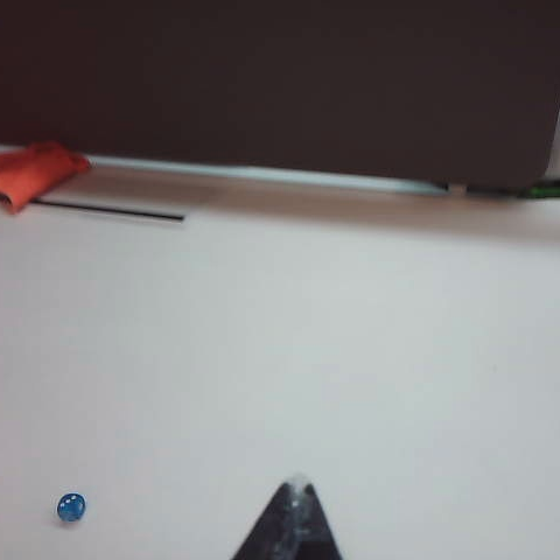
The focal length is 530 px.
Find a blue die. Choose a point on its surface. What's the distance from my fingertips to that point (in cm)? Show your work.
Where the fingertips would meet: at (296, 484), depth: about 9.6 cm
Blue die: at (71, 508), depth: about 31.8 cm
Forward = object depth - fingertip depth = 31.8 - 9.6 = 22.2 cm
Right of the fingertips: about -15.5 cm
Down from the fingertips: about 10.0 cm
Straight-line distance = sqrt(forward^2 + right^2 + down^2) = sqrt(22.2^2 + (-15.5)^2 + 10.0^2) = 28.9 cm
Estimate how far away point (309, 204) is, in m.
0.679
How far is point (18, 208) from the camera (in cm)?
67.8
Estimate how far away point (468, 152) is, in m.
0.641
